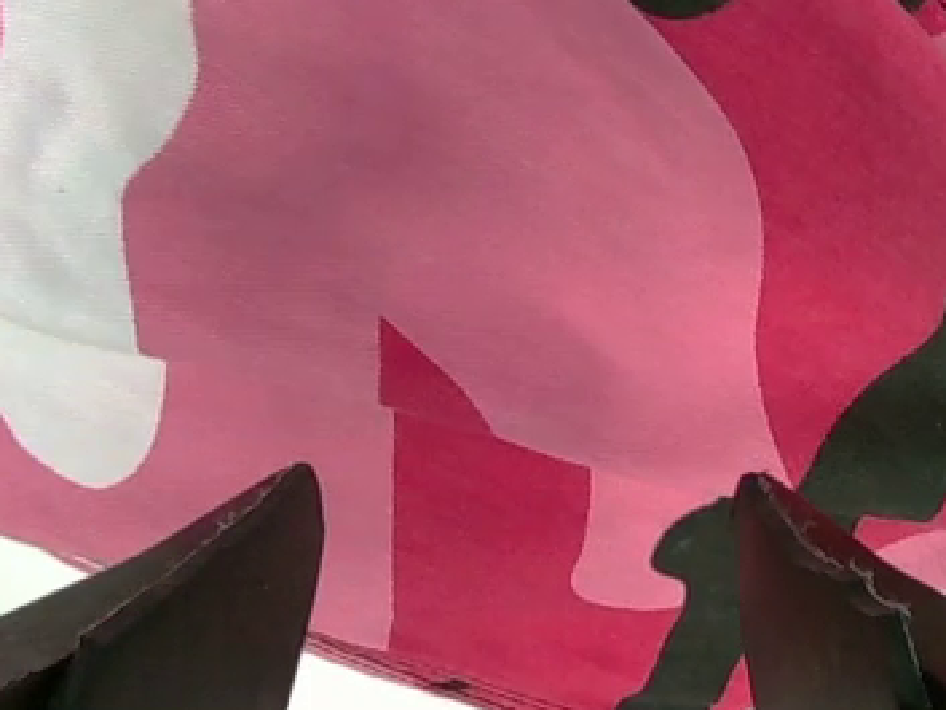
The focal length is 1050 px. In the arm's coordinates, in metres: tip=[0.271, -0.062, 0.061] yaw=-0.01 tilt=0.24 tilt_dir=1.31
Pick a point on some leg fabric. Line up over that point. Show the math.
Leg fabric: at (518, 178)
Going straight down, the gripper lands at: (519, 336)
Offset right in the picture ~ 0.001 m
Offset up in the picture ~ 0.028 m
Picture right, in the arm's axes = (cos(yaw), sin(yaw)) = (cos(-0.01), sin(-0.01)) = (1.000, -0.010)
Picture up, in the arm's axes = (-sin(yaw), cos(yaw)) = (0.010, 1.000)
Move = offset right * picture right + offset up * picture up = 0.001 * (1.000, -0.010) + 0.028 * (0.010, 1.000) = (0.001, 0.028) m
New position = tip + move = (0.271, -0.062) + (0.001, 0.028) = (0.272, -0.034) m
Length of the move = sqrt(0.001**2 + 0.028**2) = 0.028 m
Lined up before moving (within 0.02 m)? 0.028 >= 0.02, so no
